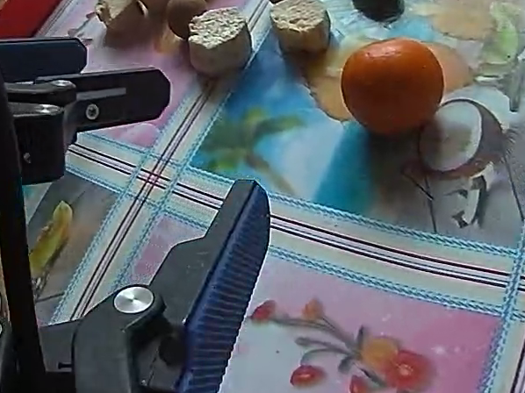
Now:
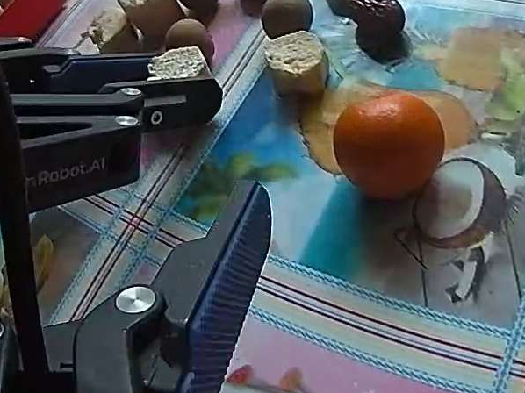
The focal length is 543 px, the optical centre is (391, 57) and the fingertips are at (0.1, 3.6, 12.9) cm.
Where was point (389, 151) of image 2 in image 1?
[393, 91]
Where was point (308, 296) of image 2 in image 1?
[324, 231]
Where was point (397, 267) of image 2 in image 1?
[405, 198]
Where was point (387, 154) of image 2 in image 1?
[391, 95]
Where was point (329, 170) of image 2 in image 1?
[336, 117]
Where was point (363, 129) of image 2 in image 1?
[368, 71]
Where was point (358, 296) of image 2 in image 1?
[371, 227]
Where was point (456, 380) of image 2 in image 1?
[469, 298]
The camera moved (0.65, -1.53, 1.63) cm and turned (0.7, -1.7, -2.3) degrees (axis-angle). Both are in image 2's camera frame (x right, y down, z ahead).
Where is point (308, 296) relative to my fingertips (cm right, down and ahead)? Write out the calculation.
Match in image 1: (324, 231)
Lens distortion: too large to triangulate
Depth ~ 15.6 cm
Right of the camera ~ -2.6 cm
Down from the camera ~ 7.4 cm
Offset = (right, down, depth) - fingertips = (-2.6, 7.4, 15.6) - (0.1, 3.6, 12.9) = (-2.7, 3.8, 2.7) cm
Between the fingers? no
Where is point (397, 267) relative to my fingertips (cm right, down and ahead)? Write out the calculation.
Match in image 1: (405, 198)
Lens distortion: too large to triangulate
Depth ~ 15.9 cm
Right of the camera ~ 0.2 cm
Down from the camera ~ 6.5 cm
Offset = (right, down, depth) - fingertips = (0.2, 6.5, 15.9) - (0.1, 3.6, 12.9) = (0.1, 2.9, 3.0) cm
Between the fingers? no
